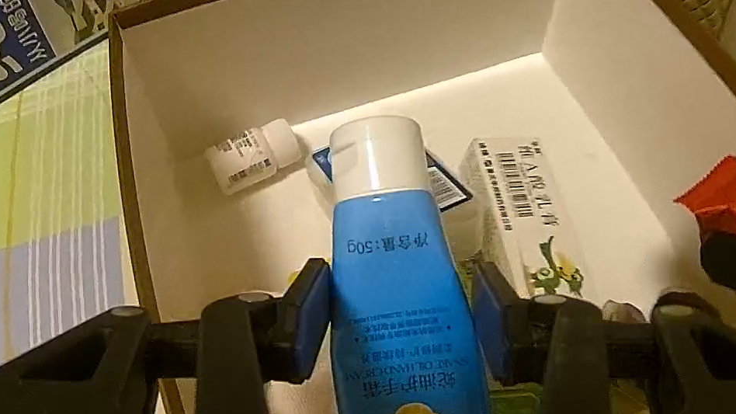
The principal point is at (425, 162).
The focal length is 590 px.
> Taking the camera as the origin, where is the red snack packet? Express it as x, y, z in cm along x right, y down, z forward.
(11.1, 2.4, 17.7)
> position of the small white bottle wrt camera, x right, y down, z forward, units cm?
(-7.7, 1.3, 29.1)
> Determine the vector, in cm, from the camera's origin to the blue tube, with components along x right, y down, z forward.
(0.1, 5.5, 12.9)
